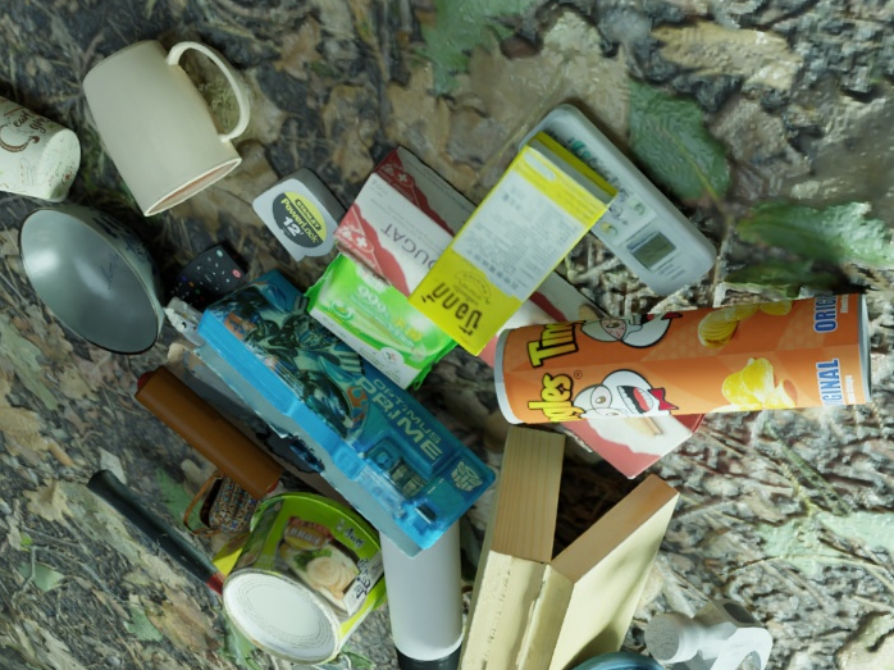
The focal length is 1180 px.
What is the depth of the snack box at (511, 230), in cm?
73.2
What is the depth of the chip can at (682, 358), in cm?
70.8
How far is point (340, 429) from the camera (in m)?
0.876
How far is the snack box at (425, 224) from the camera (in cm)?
80.1
